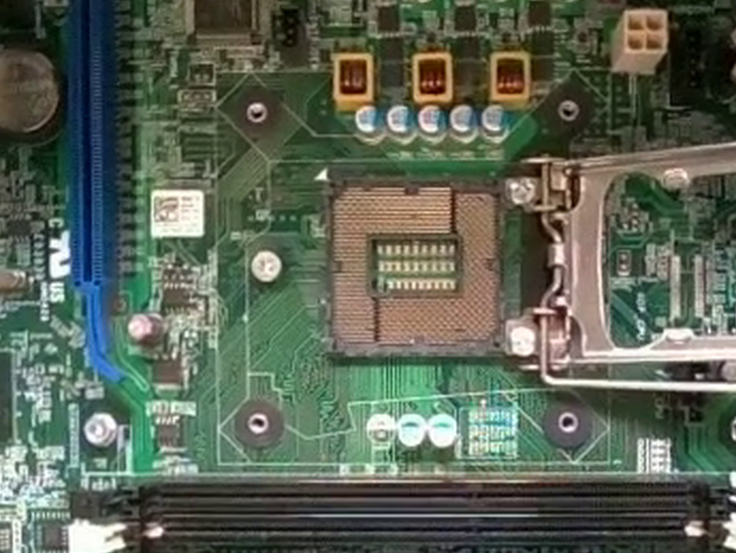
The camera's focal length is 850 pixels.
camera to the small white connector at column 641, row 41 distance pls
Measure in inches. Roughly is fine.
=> about 7 inches
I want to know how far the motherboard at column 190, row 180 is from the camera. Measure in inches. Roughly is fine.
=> about 8 inches
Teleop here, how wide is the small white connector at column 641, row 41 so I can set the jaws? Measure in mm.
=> about 13 millimeters
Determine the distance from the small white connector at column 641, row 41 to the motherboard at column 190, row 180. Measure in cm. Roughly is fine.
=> about 11 centimeters
